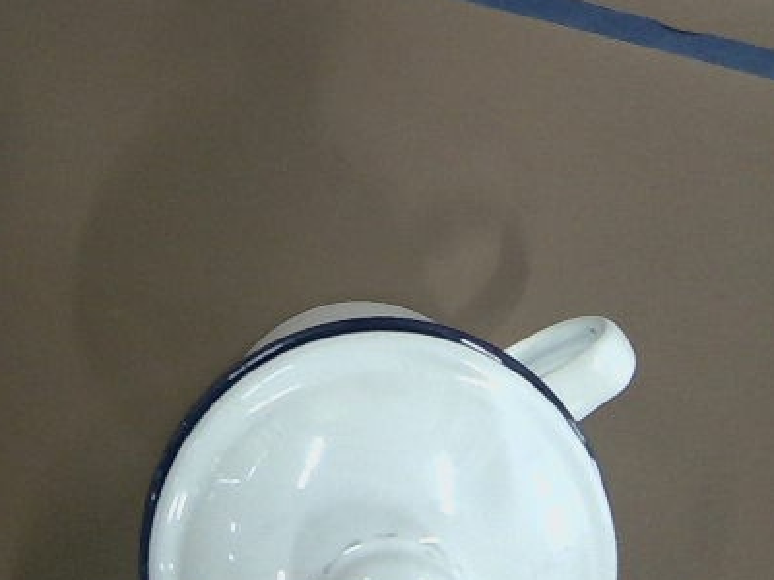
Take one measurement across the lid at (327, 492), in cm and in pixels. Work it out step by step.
Actual size ≈ 9.7 cm
Endpoints: (154, 492), (604, 492)
Size in the image = 604 - 154 = 450 px
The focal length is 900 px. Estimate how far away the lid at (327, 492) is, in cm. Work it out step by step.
Distance = focal length × actual size / size in the image = 900 × 9.7 / 450 = 19.4 cm
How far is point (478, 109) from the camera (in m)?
0.31
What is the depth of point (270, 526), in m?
0.18
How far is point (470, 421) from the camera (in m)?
0.19
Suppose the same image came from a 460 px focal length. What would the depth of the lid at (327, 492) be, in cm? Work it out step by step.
Distance = focal length × actual size / size in the image = 460 × 9.7 / 450 = 9.9 cm
